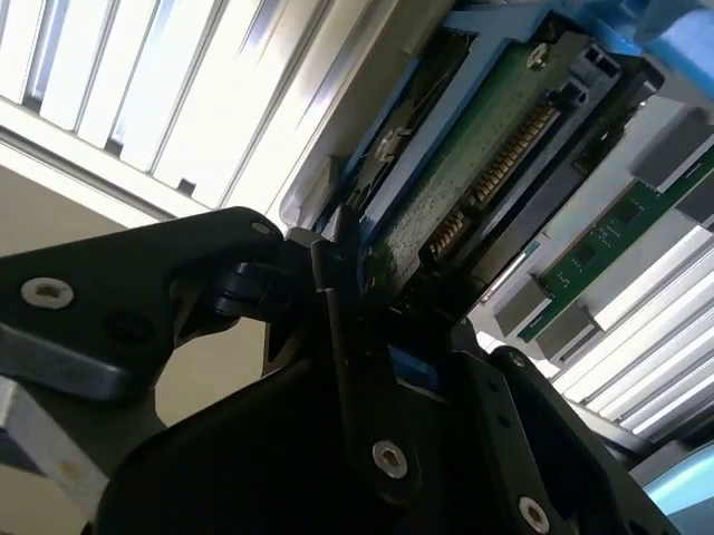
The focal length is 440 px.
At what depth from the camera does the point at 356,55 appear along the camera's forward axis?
0.672ft

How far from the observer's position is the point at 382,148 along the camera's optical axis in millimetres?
172

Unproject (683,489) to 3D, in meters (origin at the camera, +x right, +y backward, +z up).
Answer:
(0.239, -0.319, -0.164)

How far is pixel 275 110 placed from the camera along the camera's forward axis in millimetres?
220

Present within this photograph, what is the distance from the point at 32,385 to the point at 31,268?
0.064 feet

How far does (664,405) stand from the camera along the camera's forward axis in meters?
0.33

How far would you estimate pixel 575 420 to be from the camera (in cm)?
10.2

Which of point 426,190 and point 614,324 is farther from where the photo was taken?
point 614,324

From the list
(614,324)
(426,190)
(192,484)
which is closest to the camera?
(192,484)

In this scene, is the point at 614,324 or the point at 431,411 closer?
the point at 431,411

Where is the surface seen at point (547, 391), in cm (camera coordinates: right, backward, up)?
(4.7, -10.8, -3.1)

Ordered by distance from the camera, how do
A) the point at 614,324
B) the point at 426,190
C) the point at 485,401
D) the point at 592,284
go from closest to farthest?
the point at 485,401
the point at 426,190
the point at 592,284
the point at 614,324

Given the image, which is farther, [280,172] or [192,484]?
[280,172]

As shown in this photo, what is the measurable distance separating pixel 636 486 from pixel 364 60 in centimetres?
18.7

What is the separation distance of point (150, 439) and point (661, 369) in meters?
0.35

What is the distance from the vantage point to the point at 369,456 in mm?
65

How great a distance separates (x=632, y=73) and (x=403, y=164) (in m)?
0.06

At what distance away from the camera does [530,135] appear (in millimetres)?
95

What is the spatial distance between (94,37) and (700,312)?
14.98 inches

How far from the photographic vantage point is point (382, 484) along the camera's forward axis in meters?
0.06

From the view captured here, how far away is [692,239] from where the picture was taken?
0.25 meters

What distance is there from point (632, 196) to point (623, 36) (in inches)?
6.55

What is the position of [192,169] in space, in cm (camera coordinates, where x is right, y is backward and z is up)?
(-8.8, -23.8, 5.1)
